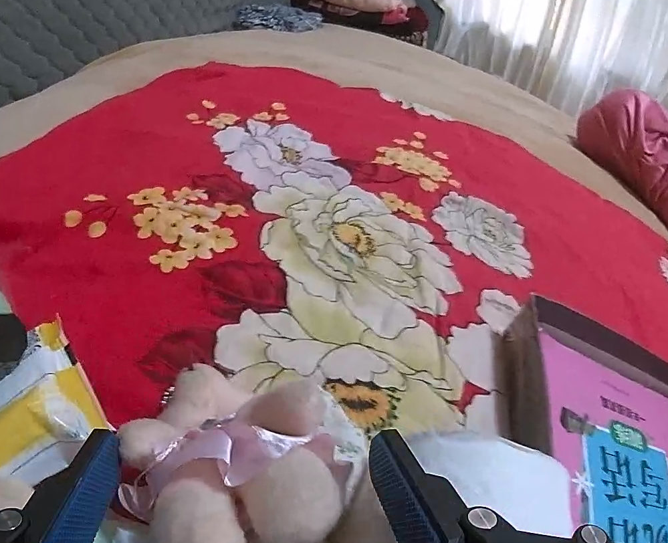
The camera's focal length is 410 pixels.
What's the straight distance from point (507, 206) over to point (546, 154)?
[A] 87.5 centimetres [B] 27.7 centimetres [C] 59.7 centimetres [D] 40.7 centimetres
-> D
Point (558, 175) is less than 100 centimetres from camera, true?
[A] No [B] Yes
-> B
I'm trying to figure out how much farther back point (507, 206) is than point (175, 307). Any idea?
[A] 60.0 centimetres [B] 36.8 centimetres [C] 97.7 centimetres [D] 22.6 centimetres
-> D
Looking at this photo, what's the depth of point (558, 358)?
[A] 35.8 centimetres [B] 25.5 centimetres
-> B
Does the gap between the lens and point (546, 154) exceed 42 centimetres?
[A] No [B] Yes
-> B
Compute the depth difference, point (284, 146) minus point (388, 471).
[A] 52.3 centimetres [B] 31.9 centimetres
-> B
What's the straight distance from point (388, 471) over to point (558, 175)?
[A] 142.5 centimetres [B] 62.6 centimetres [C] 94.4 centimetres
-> B
